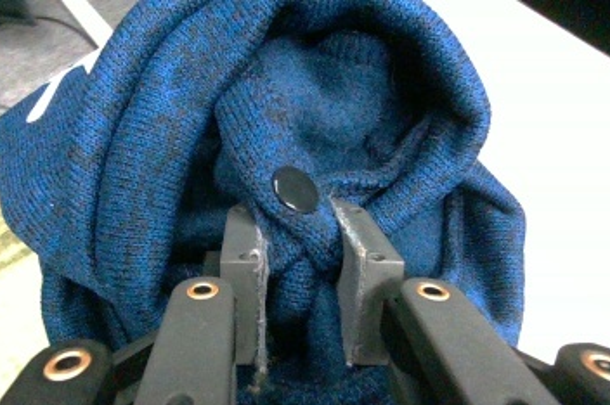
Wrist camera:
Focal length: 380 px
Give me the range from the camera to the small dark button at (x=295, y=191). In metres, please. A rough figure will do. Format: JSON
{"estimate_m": 0.09}
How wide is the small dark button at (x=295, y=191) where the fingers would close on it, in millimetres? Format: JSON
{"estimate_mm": 12}
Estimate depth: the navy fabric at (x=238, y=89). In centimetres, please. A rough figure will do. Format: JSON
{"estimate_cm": 9}
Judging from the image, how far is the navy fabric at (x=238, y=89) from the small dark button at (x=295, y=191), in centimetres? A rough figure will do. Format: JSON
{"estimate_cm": 3}
